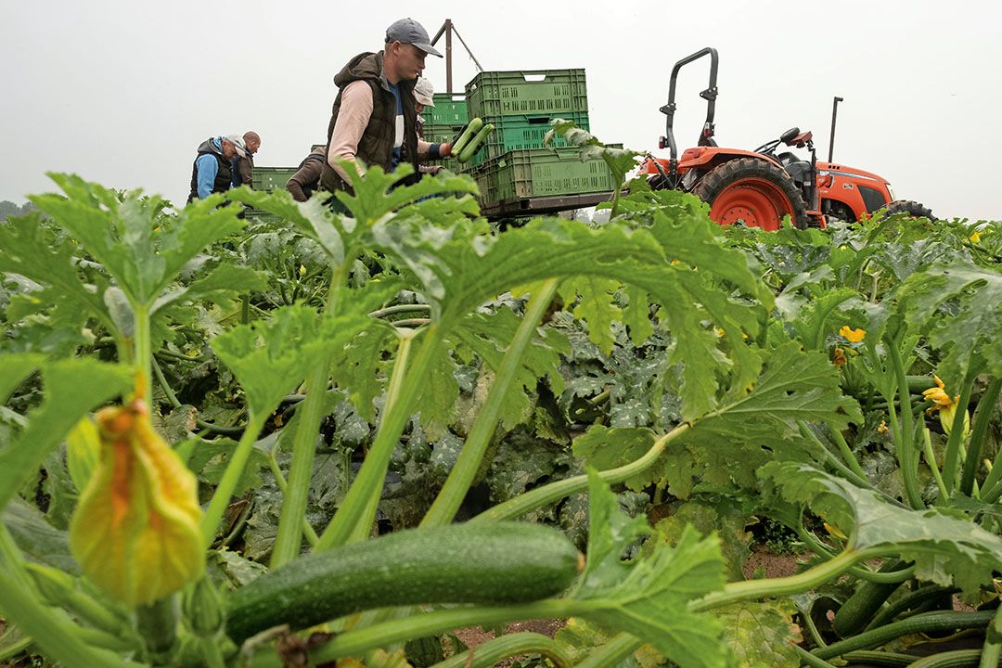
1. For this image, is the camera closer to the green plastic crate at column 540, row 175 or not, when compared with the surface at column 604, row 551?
no
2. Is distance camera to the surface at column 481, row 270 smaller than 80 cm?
no
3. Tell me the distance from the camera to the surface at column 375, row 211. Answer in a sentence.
It's 118 cm away.
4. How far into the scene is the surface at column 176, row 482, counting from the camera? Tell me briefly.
98 cm or so.
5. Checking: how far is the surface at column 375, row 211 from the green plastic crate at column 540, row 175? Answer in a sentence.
I'd say 321 cm.
